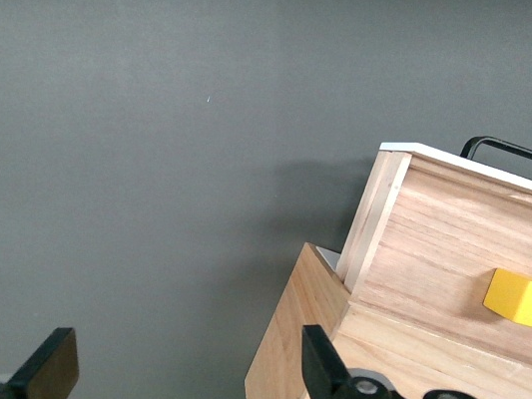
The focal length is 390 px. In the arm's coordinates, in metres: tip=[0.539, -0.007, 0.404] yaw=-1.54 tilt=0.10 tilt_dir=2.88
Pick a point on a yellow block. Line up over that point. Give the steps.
Yellow block: at (508, 298)
Spot straight below the gripper: (217, 195)
Gap right in the picture ≈ 0.327 m
Gap up in the picture ≈ -0.095 m
Picture right, in the arm's axes = (cos(yaw), sin(yaw)) = (cos(-1.54), sin(-1.54)) = (0.031, -1.000)
Picture up, in the arm's axes = (-sin(yaw), cos(yaw)) = (1.000, 0.031)
Move = gap right × picture right + gap up × picture up = 0.327 × (0.031, -1.000) + (-0.095) × (1.000, 0.031) = (-0.085, -0.330) m
New position = tip + move = (0.539, -0.007) + (-0.085, -0.330) = (0.454, -0.337) m
Distance to move = √((-0.085)² + (-0.330)²) = 0.341 m
Already lined up (within 0.02 m)? 0.341 ≥ 0.02, so no
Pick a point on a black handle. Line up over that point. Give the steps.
Black handle: at (473, 144)
Spot straight below the gripper: (217, 195)
Gap right in the picture ≈ 0.277 m
Gap up in the picture ≈ 0.075 m
Picture right, in the arm's axes = (cos(yaw), sin(yaw)) = (cos(-1.54), sin(-1.54)) = (0.031, -1.000)
Picture up, in the arm's axes = (-sin(yaw), cos(yaw)) = (1.000, 0.031)
Move = gap right × picture right + gap up × picture up = 0.277 × (0.031, -1.000) + 0.075 × (1.000, 0.031) = (0.084, -0.275) m
New position = tip + move = (0.539, -0.007) + (0.084, -0.275) = (0.623, -0.282) m
Distance to move = √(0.084² + (-0.275)²) = 0.288 m
Already lined up (within 0.02 m)? 0.288 ≥ 0.02, so no
